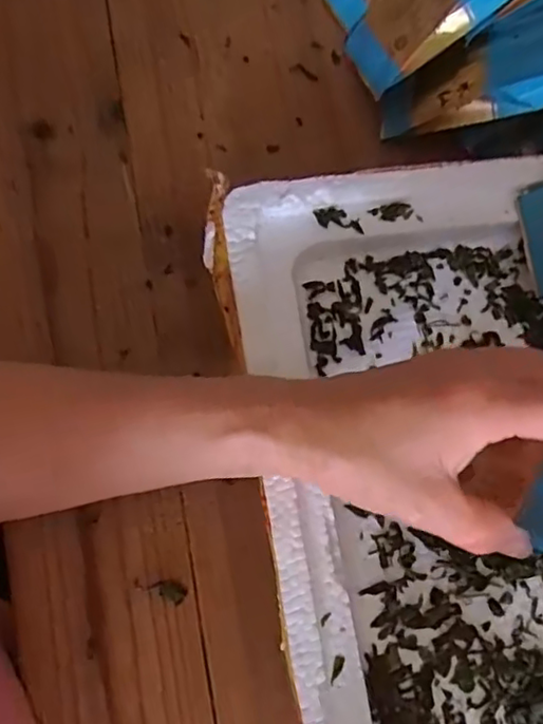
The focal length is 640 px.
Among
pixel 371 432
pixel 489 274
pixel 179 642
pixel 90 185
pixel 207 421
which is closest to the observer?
pixel 371 432

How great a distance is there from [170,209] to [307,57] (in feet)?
0.443

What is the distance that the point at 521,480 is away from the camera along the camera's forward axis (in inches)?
10.61

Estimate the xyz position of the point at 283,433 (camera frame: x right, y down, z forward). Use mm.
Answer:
(6, 29, 259)

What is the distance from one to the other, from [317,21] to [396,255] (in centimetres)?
17.4

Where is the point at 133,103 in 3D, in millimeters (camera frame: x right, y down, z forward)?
(-77, -149, 402)

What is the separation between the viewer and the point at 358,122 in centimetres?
40.8

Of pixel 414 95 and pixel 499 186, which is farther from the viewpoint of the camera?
pixel 414 95

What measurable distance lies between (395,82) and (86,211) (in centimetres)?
19.6

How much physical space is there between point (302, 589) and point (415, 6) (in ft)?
1.079

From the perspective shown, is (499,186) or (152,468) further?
(499,186)

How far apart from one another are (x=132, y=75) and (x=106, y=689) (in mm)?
335

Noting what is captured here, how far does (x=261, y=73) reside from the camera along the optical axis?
16.40 inches

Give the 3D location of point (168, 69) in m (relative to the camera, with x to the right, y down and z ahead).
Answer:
(-0.058, -0.173, 0.410)

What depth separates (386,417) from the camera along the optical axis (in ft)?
0.806

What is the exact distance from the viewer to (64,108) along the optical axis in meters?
0.392

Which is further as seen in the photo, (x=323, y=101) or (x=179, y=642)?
(x=323, y=101)

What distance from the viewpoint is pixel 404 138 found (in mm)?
391

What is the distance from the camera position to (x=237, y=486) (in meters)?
0.332

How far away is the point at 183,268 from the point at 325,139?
12.2cm

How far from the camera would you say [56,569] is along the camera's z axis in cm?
32.6

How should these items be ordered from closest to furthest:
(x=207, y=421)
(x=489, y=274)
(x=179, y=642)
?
(x=207, y=421) → (x=179, y=642) → (x=489, y=274)

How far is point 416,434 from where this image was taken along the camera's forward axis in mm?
242
